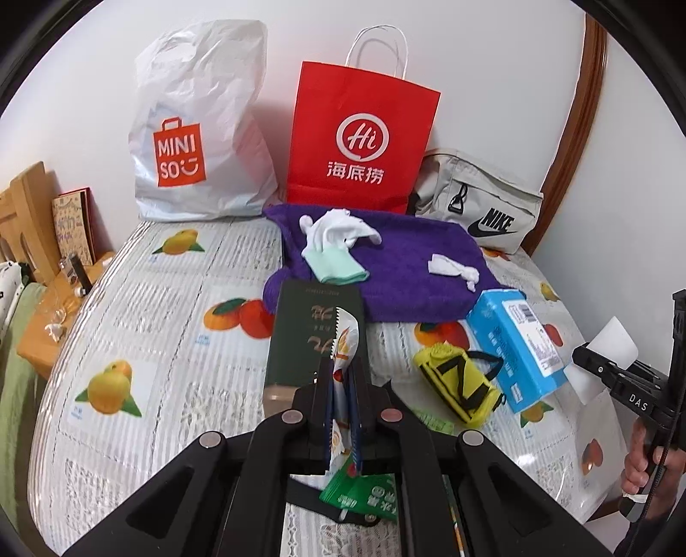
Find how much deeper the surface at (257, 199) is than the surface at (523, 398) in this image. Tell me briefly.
About 0.164 metres.
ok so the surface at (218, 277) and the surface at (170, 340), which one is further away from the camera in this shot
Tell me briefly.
the surface at (218, 277)
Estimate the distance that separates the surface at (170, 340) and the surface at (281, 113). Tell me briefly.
0.440 metres
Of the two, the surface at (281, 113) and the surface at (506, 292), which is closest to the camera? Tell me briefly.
The surface at (506, 292).
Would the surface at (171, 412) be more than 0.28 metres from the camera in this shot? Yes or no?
No.
